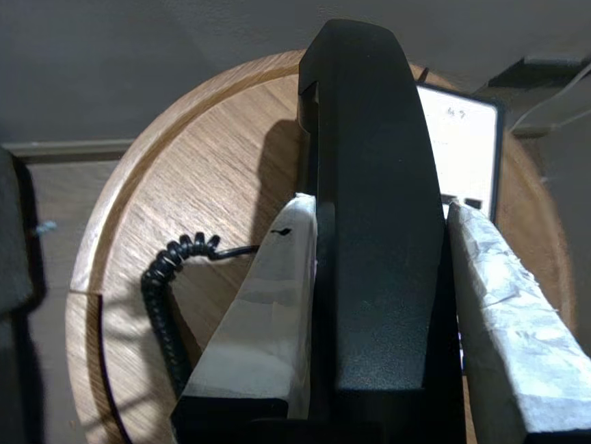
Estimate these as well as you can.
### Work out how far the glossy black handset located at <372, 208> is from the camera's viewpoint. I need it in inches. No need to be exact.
about 4 in

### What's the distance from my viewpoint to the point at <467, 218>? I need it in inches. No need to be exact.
about 4 in

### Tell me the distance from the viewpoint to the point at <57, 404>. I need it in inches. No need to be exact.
about 32 in

